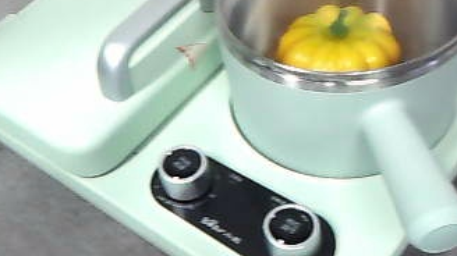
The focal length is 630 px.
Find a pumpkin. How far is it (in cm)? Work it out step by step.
Location: (330, 39)
Edge pixels: (283, 35), (397, 42)
Apparent size = √((397 − 283)² + (42 − 35)²) = 114 px
Physical size ≈ 7.4 cm
Depth = focal length × physical size ÷ apparent size = 630 × 7.4 ÷ 114 = 40.9 cm
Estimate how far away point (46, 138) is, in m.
0.43
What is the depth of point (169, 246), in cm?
40.5
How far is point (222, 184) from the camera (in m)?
0.41
